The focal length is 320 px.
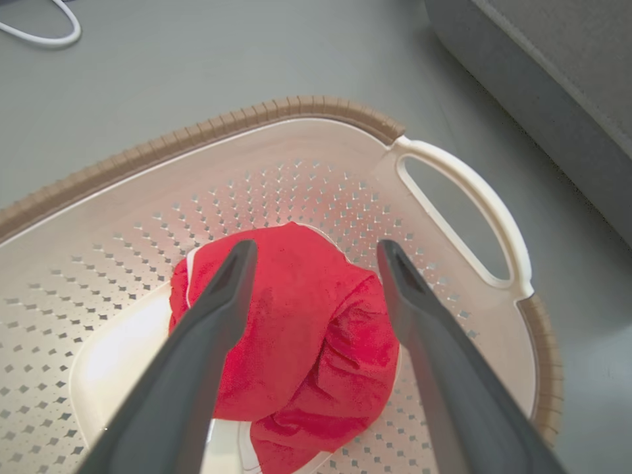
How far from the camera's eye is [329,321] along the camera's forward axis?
7.83 inches

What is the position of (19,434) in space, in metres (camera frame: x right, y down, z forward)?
(-0.175, 0.117, 0.188)

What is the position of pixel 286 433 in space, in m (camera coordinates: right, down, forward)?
(-0.019, 0.129, 0.213)

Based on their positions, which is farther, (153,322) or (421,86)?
(421,86)

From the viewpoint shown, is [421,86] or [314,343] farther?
[421,86]

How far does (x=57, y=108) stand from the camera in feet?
1.102

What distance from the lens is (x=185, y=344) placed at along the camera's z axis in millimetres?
72

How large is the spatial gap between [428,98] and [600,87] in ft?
0.638

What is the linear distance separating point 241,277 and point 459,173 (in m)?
0.134

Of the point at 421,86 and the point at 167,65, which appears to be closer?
the point at 167,65

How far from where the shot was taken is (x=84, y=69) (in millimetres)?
355

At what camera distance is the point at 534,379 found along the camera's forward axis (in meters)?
0.157

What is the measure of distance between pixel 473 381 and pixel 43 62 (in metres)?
0.496

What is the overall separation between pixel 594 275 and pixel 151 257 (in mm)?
477

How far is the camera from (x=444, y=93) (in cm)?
42.9

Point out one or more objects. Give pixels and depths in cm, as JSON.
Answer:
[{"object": "cream perforated basket", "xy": [72, 249], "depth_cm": 19.8}, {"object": "crumpled red garment", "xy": [302, 330], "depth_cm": 19.8}]

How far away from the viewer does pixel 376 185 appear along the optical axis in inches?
8.92

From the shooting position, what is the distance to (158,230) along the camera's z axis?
23.6 centimetres
